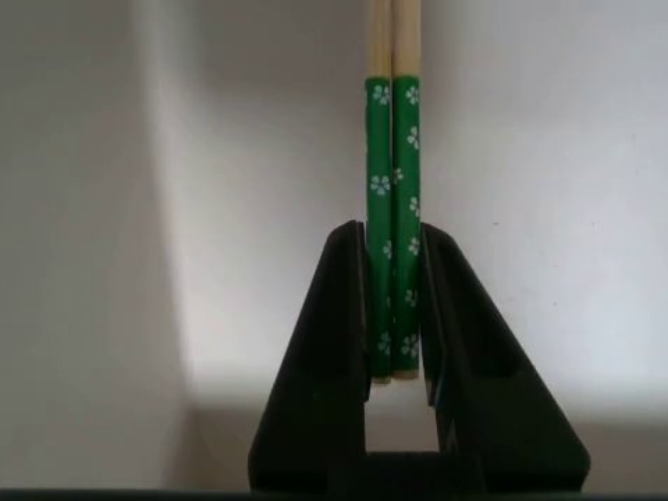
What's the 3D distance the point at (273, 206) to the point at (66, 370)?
0.099 meters
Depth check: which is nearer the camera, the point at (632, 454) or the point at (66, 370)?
the point at (66, 370)
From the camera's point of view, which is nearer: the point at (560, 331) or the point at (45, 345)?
the point at (45, 345)
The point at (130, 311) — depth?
0.182 meters
